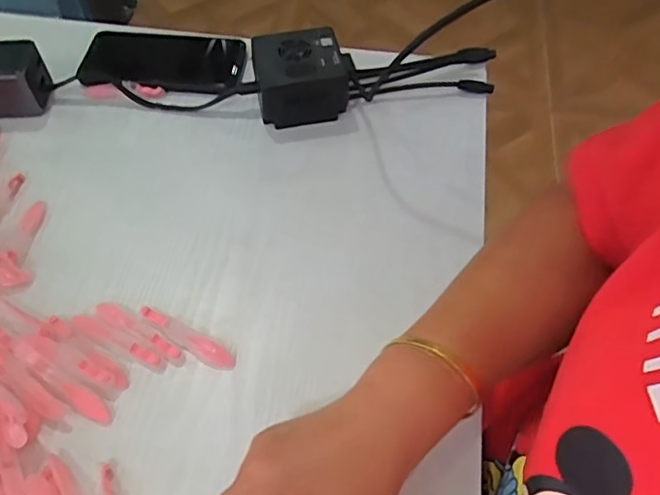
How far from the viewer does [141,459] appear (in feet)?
1.119

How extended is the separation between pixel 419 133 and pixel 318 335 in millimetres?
223

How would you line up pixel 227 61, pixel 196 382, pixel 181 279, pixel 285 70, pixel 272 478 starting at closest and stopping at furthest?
1. pixel 272 478
2. pixel 196 382
3. pixel 181 279
4. pixel 285 70
5. pixel 227 61

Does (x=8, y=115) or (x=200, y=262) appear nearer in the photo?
(x=200, y=262)

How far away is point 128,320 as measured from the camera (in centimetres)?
38.6

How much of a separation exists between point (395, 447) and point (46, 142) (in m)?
0.408

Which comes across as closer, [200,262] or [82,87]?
[200,262]

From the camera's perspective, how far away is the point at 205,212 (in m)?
0.454

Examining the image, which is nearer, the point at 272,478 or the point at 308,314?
the point at 272,478

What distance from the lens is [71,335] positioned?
1.237 feet

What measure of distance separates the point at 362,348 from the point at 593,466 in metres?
0.170

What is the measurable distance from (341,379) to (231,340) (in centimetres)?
8.1

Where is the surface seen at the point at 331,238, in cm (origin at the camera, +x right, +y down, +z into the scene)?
(0.1, -0.7, 44.4)

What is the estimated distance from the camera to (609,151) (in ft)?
1.032

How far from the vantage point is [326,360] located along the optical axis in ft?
1.273

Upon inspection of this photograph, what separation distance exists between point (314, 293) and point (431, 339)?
11.8cm

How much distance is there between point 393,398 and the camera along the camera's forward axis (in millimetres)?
287

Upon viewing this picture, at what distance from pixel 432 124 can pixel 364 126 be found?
0.214 feet

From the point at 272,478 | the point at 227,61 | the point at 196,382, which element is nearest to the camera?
the point at 272,478

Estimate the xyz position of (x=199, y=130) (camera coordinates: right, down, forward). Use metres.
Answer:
(-0.118, -0.106, 0.494)

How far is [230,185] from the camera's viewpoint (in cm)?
46.6

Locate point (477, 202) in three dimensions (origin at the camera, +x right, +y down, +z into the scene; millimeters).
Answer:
(121, -37, 465)

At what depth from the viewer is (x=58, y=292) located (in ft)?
1.318
